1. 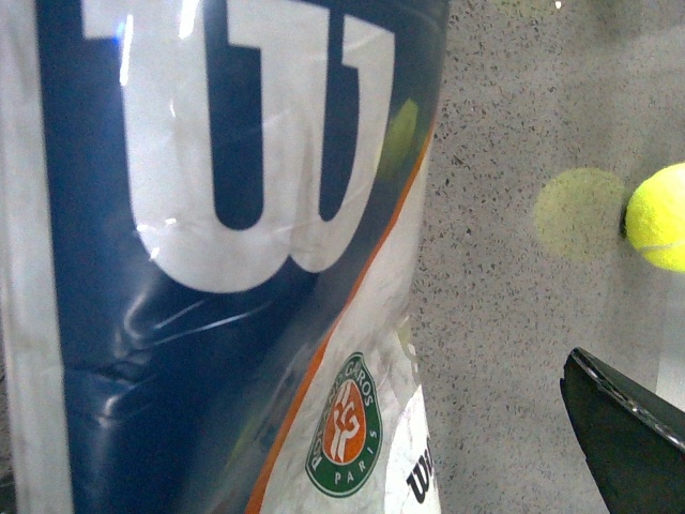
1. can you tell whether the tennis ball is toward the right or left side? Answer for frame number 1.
right
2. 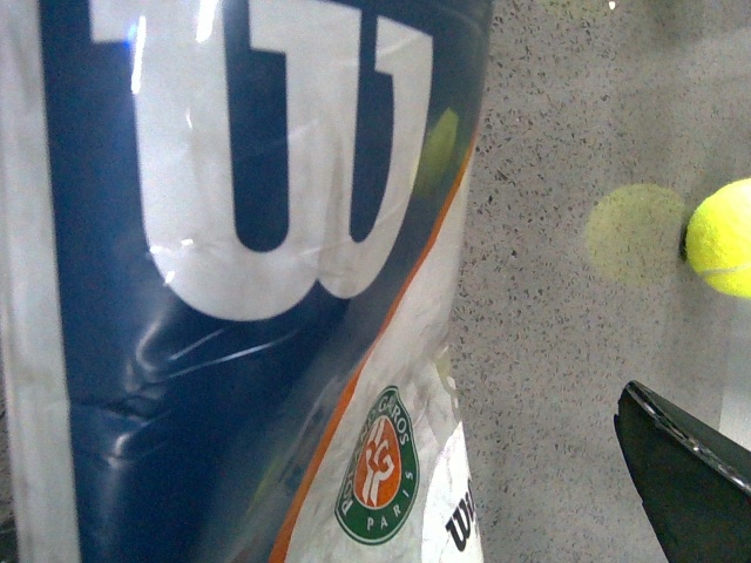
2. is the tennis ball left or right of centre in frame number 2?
right
